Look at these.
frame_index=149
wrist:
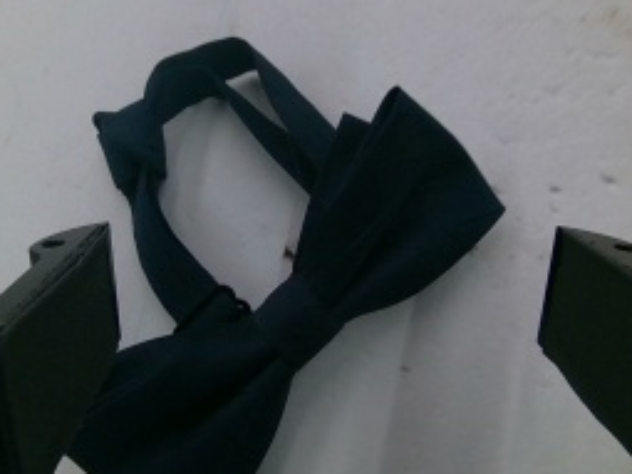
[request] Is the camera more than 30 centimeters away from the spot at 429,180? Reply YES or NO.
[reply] NO
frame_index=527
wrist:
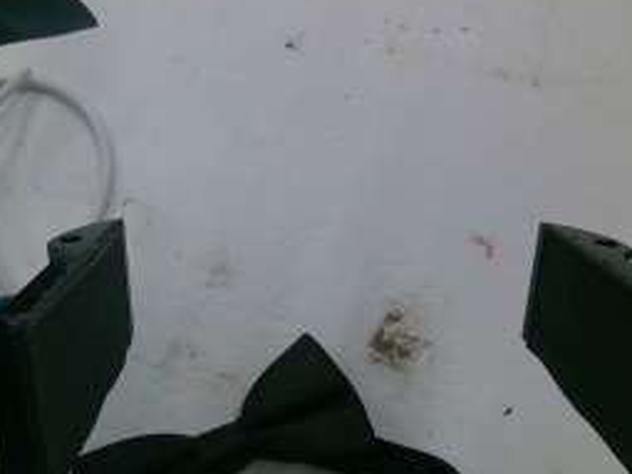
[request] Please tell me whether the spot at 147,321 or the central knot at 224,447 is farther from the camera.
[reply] The spot at 147,321
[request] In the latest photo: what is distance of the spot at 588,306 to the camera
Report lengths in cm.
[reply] 8.7 centimeters
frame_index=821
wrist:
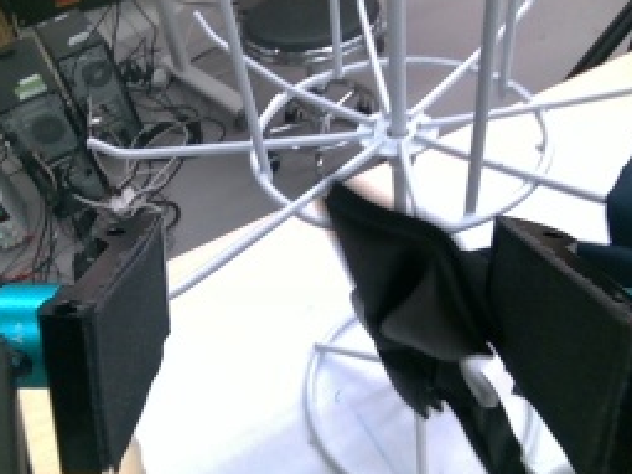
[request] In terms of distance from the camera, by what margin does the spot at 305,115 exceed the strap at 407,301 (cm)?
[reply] 132.5 centimeters
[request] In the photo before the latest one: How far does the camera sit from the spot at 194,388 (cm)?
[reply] 19.7 centimeters
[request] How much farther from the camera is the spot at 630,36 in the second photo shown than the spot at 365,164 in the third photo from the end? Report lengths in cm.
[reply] 15.1 centimeters
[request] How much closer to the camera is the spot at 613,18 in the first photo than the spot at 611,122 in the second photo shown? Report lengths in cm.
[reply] 9.1 centimeters
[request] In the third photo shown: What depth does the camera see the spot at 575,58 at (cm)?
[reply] 171.2 centimeters
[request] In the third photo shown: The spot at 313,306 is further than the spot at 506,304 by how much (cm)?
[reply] 28.8 centimeters
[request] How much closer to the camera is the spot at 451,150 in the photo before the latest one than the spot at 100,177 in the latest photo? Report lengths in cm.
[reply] 121.4 centimeters
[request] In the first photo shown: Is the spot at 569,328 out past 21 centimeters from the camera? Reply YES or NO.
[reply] NO
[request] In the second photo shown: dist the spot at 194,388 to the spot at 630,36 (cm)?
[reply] 26.3 centimeters
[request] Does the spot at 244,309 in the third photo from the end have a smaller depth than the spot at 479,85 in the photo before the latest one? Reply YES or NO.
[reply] YES
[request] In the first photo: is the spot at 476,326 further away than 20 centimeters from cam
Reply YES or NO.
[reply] NO
